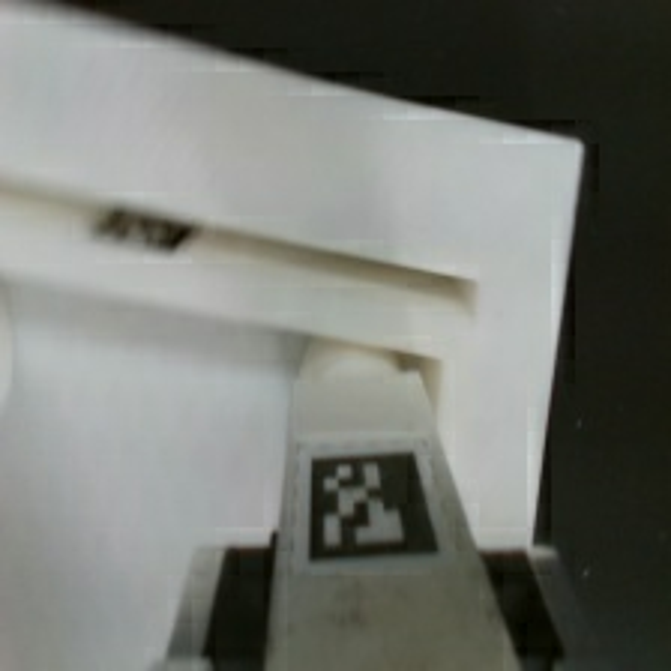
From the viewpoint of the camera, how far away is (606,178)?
13.8cm

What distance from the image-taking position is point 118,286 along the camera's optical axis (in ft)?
0.376

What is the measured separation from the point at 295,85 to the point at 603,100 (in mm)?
90

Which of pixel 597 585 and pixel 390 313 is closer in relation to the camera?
pixel 390 313

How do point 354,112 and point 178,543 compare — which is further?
point 178,543

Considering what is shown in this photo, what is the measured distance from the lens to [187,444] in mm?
148

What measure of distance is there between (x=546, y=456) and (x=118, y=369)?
0.134 meters

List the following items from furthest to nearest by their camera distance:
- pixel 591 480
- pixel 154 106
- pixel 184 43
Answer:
pixel 591 480 → pixel 184 43 → pixel 154 106

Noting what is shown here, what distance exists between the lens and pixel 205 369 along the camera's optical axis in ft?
0.472

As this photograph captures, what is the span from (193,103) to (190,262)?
2.1 centimetres

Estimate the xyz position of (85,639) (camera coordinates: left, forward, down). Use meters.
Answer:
(0.085, 0.158, 0.058)

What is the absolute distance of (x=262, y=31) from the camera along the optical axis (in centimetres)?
13.1

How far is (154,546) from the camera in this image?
15.3 cm

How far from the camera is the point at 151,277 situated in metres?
0.114

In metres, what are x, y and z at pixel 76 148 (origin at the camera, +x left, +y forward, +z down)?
(0.060, 0.108, -0.023)

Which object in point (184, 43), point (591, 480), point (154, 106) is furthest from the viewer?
point (591, 480)

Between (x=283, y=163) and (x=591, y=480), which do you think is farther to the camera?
(x=591, y=480)

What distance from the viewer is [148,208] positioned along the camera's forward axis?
0.360ft

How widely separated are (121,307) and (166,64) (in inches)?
2.11

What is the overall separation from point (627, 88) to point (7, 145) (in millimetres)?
160

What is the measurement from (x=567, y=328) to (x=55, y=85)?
0.142 m

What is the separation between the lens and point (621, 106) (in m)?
0.135

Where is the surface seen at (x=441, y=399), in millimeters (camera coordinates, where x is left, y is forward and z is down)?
(-25, 117, 10)
